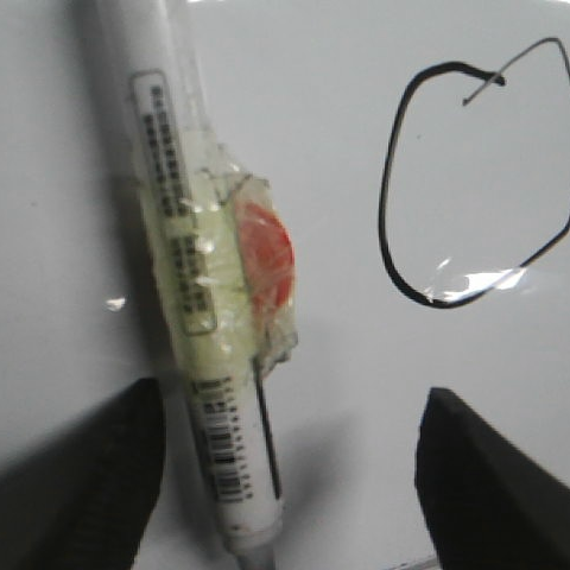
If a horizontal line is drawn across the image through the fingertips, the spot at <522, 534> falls below it.
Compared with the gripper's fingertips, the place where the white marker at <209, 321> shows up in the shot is higher.
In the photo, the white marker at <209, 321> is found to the left of the gripper.
